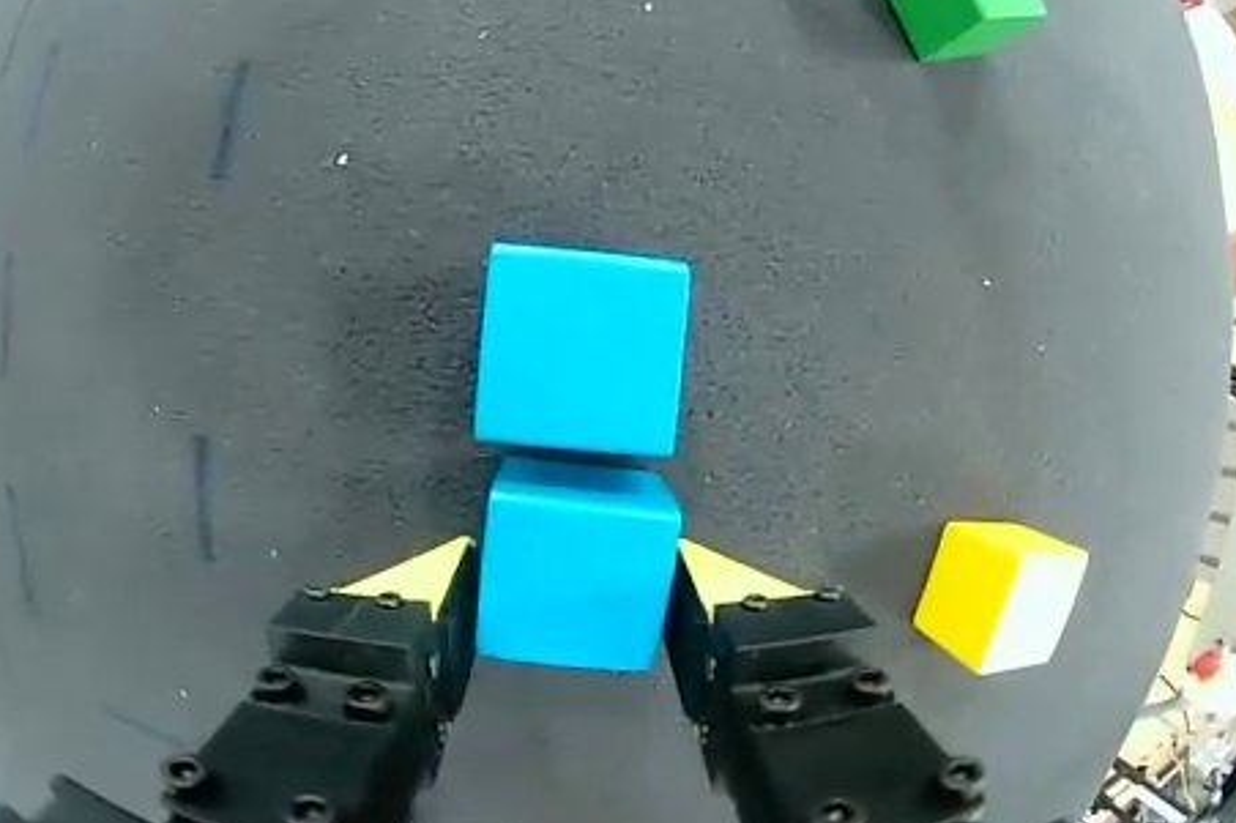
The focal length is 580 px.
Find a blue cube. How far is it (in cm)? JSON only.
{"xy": [583, 329], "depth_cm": 8.4}
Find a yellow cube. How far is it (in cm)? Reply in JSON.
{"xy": [1002, 583], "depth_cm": 8.9}
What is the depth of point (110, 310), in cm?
11.0
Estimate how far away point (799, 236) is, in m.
0.12
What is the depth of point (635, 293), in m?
0.08
